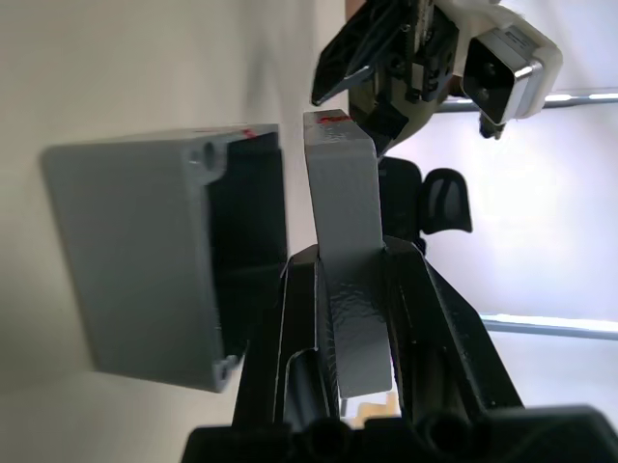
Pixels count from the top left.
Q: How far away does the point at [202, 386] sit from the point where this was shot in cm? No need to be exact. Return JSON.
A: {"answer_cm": 11}
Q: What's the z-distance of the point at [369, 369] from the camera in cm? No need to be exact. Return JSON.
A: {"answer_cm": 10}
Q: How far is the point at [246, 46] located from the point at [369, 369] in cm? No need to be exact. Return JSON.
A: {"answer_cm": 23}
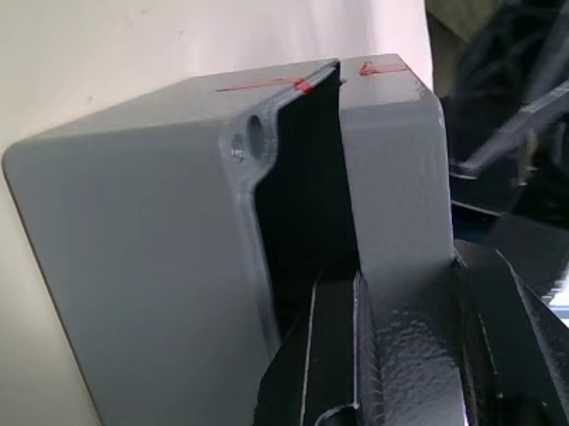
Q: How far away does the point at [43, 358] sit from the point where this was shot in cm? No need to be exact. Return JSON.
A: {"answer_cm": 11}
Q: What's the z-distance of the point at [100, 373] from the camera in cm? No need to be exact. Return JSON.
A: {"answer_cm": 11}
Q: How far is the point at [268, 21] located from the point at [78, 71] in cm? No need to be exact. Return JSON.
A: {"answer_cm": 13}
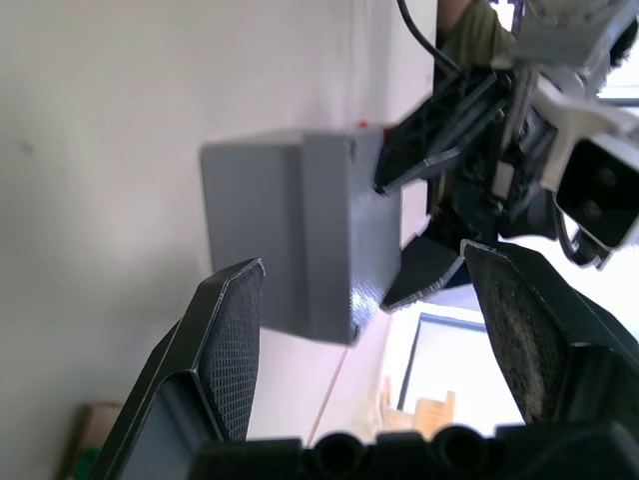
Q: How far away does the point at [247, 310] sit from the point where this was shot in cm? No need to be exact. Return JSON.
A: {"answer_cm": 9}
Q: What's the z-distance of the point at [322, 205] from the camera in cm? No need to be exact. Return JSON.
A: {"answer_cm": 13}
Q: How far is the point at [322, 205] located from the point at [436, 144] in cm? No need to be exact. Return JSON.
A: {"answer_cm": 5}
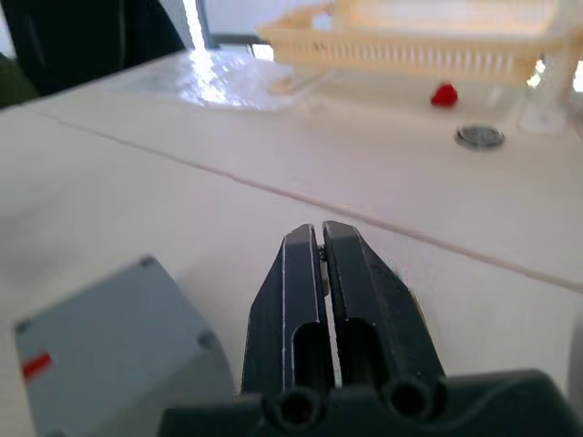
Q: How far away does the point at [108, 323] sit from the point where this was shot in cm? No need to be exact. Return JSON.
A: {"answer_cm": 15}
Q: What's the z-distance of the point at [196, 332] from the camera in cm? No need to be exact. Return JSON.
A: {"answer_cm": 15}
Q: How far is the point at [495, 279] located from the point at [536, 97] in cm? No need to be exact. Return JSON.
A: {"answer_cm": 25}
